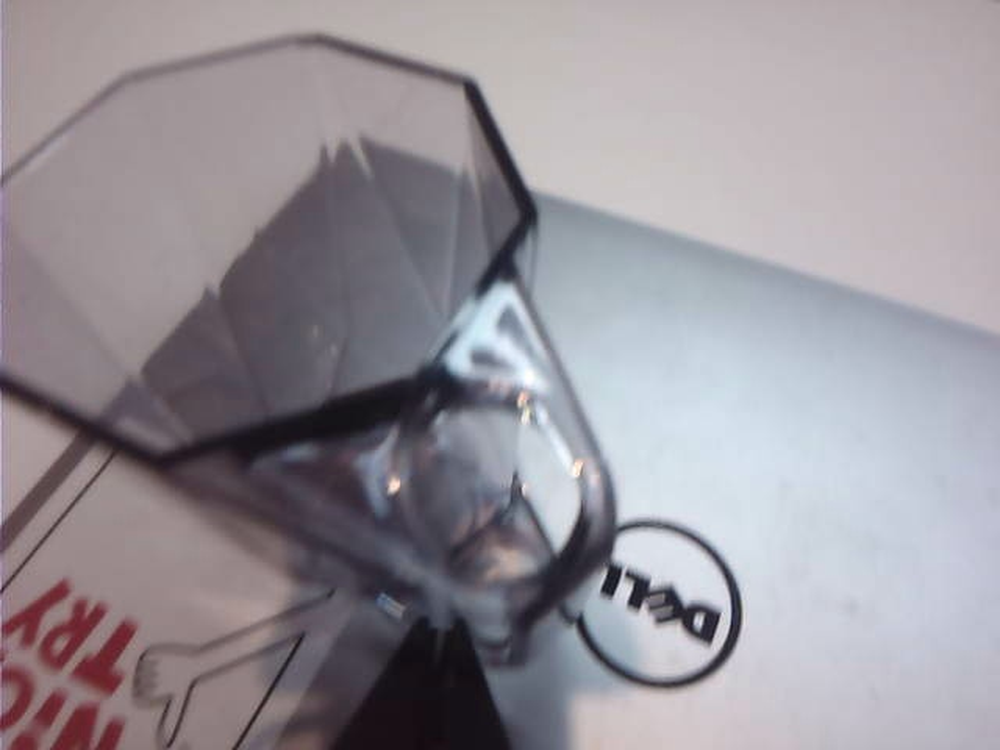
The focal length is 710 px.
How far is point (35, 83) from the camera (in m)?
0.327
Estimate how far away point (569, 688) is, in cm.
16.2
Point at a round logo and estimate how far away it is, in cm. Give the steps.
Location: (661, 621)
Opposite edges: (634, 682), (699, 538)
Size in pixels = √((699 − 634)² + (682 − 538)²) = 158 px
Real size ≈ 3.8 cm
Depth = focal length × real size ÷ size in pixels = 710 × 3.8 ÷ 158 = 17.1 cm
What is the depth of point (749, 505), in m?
0.182
